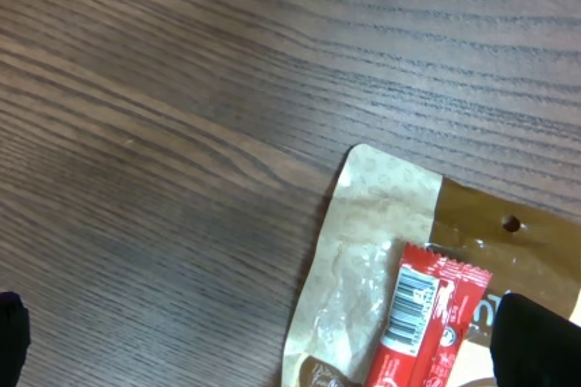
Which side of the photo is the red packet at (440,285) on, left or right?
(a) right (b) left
a

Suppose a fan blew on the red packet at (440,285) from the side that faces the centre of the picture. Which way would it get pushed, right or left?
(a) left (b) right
b

